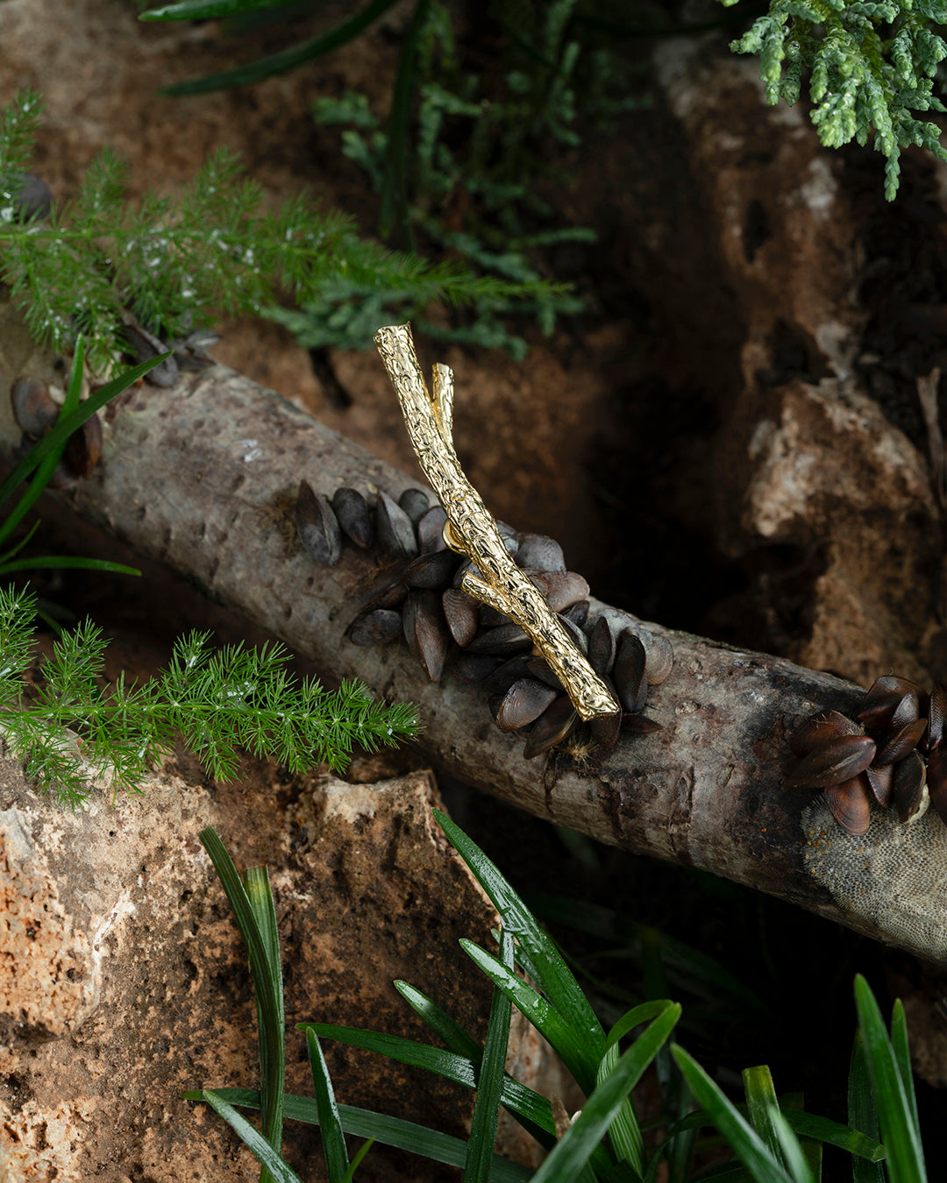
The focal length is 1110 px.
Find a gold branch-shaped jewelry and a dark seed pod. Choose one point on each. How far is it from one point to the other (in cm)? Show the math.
Gold branch-shaped jewelry: at (482, 527), depth ≈ 14.3 cm
Dark seed pod: at (426, 631), depth ≈ 15.5 cm
Difference in the image plane ≈ 1.6 cm
Depth difference = 15.5 - 14.3 = 1.2 cm
Total distance = sqrt(difference in the image plane^2 + depth difference^2) = sqrt(1.6^2 + 1.2^2) = 2.0 cm
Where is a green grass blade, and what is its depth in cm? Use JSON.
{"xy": [258, 972], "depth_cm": 14.8}
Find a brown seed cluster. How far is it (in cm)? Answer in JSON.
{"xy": [480, 627], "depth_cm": 15.5}
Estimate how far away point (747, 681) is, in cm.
15.6
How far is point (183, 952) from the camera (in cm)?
15.1
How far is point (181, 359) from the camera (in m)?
0.186
